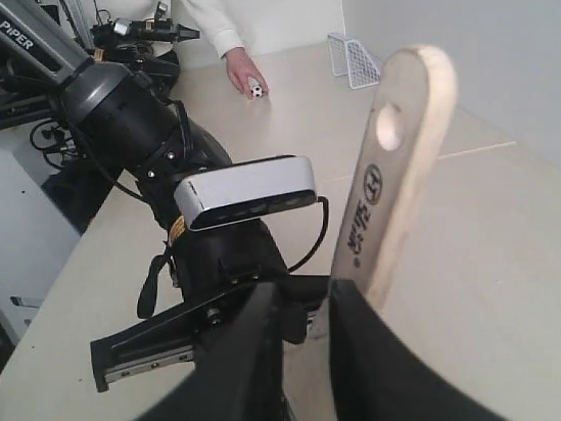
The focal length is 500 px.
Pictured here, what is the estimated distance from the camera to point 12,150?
124.0 cm

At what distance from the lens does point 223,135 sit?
1137 mm

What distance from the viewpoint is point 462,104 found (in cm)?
98.9

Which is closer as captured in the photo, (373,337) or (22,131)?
(373,337)

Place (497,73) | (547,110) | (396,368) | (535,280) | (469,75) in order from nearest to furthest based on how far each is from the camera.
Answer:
(396,368) → (535,280) → (547,110) → (497,73) → (469,75)

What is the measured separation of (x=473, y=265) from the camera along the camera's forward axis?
0.545 metres

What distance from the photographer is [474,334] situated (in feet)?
1.499

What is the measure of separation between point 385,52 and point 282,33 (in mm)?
708

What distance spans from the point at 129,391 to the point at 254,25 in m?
1.807

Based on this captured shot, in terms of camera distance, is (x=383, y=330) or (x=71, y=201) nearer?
(x=383, y=330)

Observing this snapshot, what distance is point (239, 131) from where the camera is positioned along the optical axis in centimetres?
114.4

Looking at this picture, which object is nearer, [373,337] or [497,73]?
[373,337]

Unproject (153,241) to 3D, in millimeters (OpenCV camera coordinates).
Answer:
(-183, 44, 740)

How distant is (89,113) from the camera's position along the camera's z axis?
0.358 m

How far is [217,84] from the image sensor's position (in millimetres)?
1668

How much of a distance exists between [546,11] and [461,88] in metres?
0.342

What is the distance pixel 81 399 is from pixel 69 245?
0.950 meters

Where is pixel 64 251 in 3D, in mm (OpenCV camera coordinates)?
(-566, 107, 1364)

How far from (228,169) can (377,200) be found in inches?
5.20

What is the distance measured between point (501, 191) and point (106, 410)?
533 millimetres

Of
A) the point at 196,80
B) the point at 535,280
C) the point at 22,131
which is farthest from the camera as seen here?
the point at 196,80

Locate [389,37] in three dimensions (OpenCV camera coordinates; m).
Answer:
(0.313, -0.495, 1.409)

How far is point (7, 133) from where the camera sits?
4.027 ft
